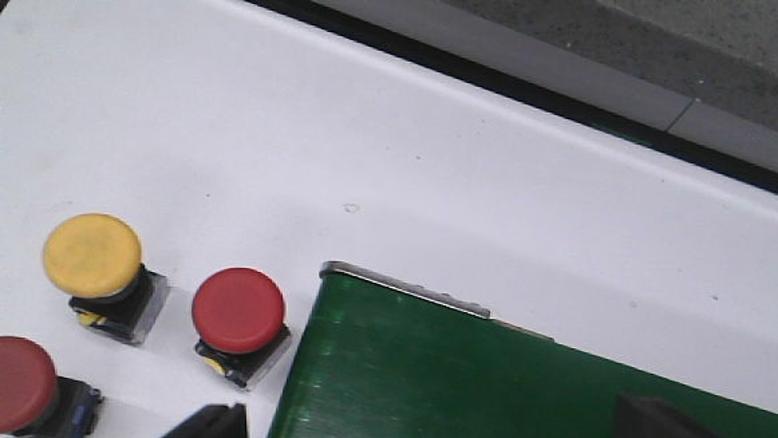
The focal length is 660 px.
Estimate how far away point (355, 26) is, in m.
0.43
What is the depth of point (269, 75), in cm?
41.1
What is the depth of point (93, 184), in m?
0.37
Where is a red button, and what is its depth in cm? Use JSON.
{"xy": [239, 307], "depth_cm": 28.1}
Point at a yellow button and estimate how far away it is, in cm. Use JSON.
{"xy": [94, 253], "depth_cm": 27.9}
